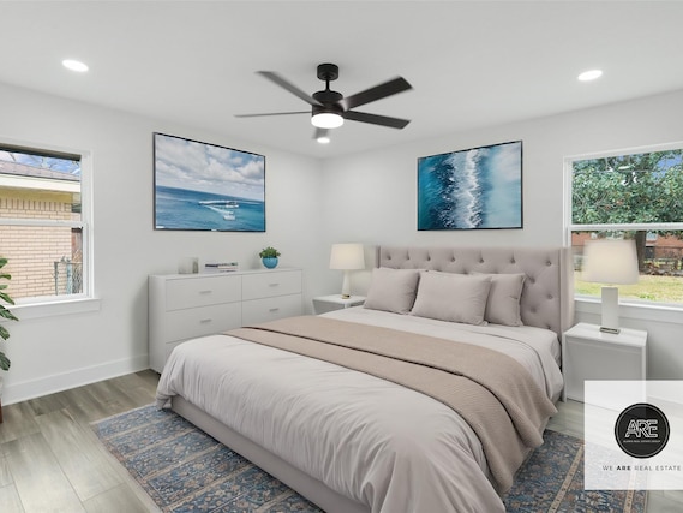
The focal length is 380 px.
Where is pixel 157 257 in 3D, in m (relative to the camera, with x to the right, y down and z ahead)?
(-1.85, 0.01, 3.83)

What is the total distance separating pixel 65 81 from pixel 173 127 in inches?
43.5

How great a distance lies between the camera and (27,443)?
238 centimetres

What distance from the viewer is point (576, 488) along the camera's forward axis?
1.96 meters

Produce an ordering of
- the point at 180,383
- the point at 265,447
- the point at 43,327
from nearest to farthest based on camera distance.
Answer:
the point at 265,447
the point at 180,383
the point at 43,327

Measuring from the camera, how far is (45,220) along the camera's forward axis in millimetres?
3220

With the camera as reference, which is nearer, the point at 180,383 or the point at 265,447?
the point at 265,447

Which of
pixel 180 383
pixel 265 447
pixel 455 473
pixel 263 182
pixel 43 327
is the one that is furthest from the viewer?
pixel 263 182

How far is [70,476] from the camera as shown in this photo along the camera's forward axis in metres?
2.06

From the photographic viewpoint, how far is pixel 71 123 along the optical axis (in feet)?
10.7

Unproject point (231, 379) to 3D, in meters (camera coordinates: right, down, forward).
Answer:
(-0.63, 0.70, 2.19)

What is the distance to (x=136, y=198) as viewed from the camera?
3662 millimetres

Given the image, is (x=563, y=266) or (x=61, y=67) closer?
(x=61, y=67)

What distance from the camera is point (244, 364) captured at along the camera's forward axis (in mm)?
2230

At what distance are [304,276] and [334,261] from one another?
2.27 ft

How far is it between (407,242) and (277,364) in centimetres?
276

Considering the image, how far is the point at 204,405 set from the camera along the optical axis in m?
2.34

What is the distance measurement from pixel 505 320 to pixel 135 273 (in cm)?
342

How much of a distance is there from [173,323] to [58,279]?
3.37 feet

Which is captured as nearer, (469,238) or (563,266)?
(563,266)

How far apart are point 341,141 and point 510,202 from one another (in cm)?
199

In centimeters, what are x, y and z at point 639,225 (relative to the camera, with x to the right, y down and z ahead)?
(250, -26, 323)

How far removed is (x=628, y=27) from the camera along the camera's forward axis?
83.6 inches
